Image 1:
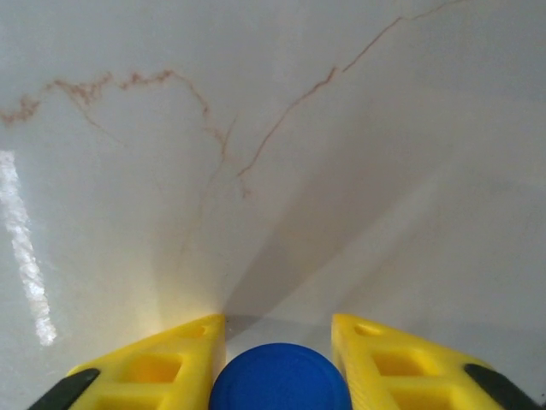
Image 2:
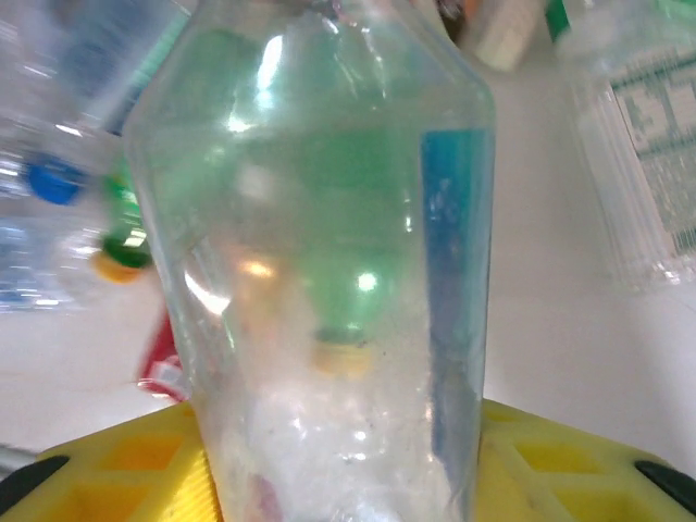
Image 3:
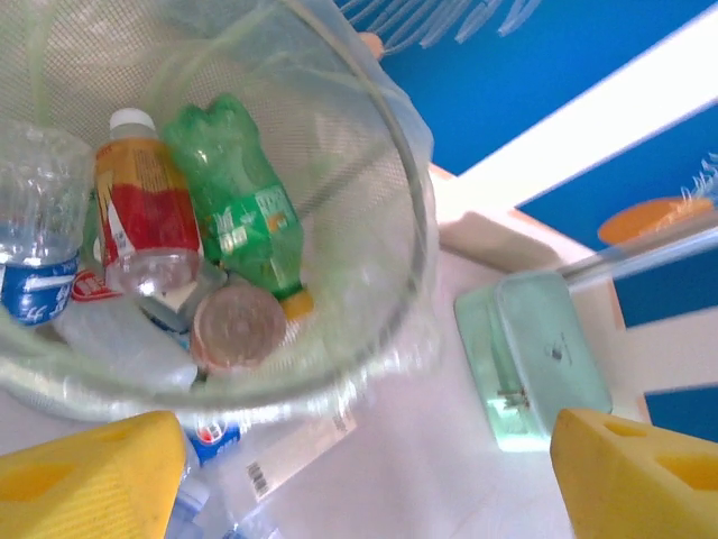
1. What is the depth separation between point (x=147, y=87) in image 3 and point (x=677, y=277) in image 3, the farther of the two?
~420mm
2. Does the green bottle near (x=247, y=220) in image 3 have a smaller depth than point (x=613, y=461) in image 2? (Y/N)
N
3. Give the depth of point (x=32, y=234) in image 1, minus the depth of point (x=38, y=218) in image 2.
-234mm
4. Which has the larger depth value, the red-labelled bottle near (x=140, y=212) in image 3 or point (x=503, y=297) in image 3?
Point (x=503, y=297) in image 3
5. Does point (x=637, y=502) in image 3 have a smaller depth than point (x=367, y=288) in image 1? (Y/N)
Y
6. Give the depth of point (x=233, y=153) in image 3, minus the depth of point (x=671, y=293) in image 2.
85mm
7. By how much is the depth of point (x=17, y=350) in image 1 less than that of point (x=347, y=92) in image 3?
212mm
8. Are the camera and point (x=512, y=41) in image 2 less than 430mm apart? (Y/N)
Y
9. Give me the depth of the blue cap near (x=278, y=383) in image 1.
~66mm
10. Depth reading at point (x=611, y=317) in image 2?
~213mm
